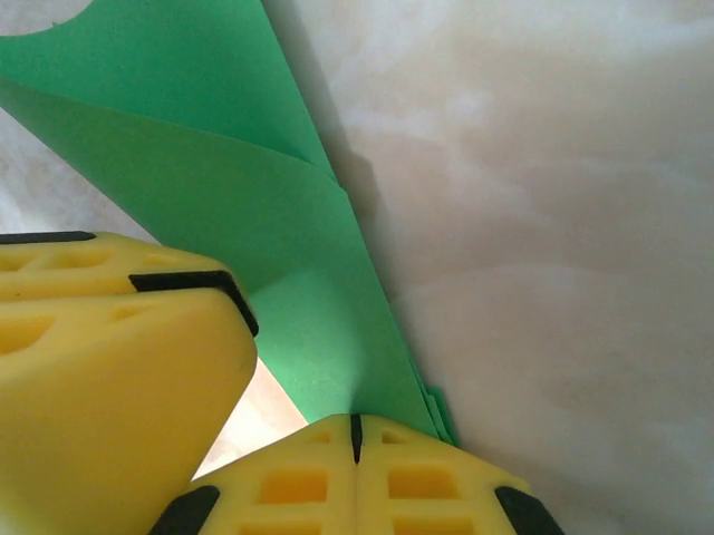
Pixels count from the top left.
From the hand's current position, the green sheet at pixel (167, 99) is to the left.
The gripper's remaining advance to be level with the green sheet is 2.2 cm.
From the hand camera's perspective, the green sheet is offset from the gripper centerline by 6.6 cm up.
